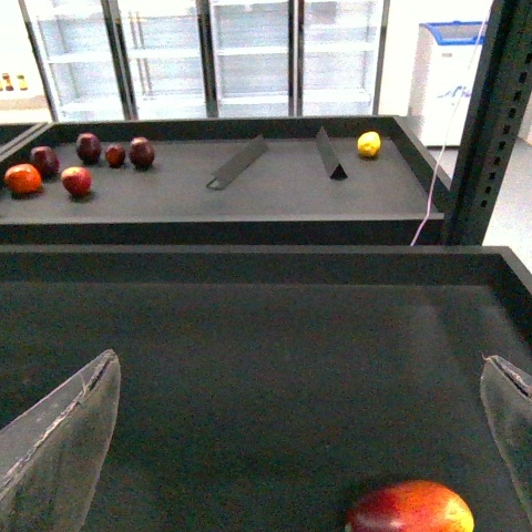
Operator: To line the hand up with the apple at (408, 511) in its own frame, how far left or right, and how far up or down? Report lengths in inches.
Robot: Right by 5.0 inches, down by 13.1 inches
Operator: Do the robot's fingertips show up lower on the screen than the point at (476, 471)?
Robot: No
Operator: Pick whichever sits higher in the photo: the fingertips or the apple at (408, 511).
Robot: The fingertips
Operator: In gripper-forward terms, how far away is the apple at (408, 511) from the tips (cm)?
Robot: Roughly 16.9 centimeters
